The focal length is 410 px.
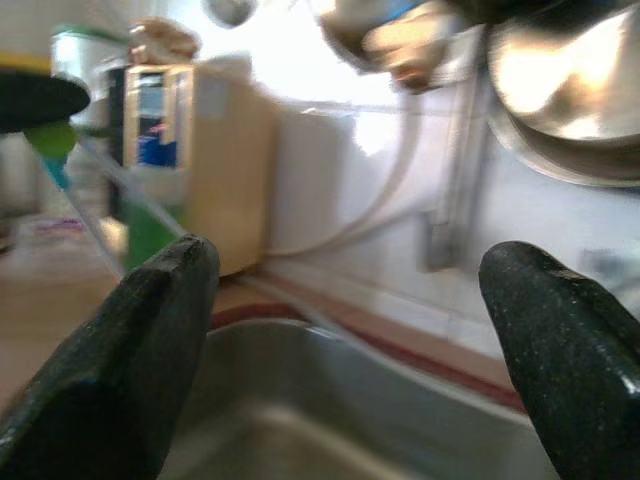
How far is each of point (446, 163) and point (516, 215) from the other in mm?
97

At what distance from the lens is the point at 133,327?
0.199ft

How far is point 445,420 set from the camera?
1.341 ft

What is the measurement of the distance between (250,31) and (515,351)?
2.223 ft

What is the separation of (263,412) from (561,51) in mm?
509

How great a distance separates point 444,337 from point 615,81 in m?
0.32

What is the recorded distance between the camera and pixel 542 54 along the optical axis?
0.36 metres

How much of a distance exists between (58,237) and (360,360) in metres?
0.46

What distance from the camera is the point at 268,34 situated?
2.046 feet

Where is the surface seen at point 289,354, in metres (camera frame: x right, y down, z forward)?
(-0.039, 0.152, 0.514)

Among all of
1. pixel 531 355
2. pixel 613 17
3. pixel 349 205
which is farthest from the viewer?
pixel 349 205

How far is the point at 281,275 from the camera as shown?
0.64m

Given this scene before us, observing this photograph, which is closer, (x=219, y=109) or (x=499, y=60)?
(x=499, y=60)

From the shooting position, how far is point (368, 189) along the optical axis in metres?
0.54

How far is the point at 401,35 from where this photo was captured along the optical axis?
0.29m

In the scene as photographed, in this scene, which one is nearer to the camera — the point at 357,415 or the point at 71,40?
the point at 357,415

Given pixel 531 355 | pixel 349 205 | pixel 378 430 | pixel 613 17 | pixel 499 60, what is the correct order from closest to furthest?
pixel 531 355 → pixel 613 17 → pixel 499 60 → pixel 378 430 → pixel 349 205

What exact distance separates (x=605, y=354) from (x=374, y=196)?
1.572 feet

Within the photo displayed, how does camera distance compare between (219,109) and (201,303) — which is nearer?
(201,303)

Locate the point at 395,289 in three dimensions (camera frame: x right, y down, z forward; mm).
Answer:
(98, 71, 529)

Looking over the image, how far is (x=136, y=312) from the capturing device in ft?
0.21

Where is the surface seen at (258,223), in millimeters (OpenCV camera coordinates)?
(-92, -17, 603)

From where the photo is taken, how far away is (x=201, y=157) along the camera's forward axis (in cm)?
49.0
